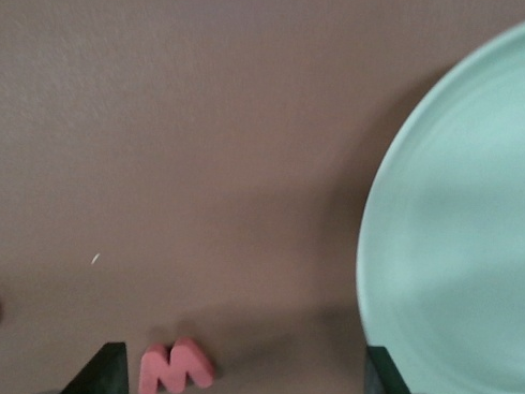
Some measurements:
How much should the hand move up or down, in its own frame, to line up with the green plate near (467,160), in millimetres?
up: 77 millimetres
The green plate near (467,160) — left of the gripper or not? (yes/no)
no
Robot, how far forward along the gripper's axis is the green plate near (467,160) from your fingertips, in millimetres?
about 25 millimetres
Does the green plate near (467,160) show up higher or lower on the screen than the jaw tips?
higher
